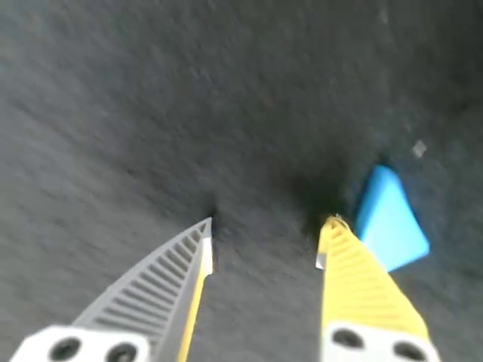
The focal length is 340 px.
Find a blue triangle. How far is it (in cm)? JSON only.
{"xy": [388, 228], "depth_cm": 11.4}
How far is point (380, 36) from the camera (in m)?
0.09
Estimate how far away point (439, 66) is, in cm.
9.3
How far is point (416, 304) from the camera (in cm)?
12.8
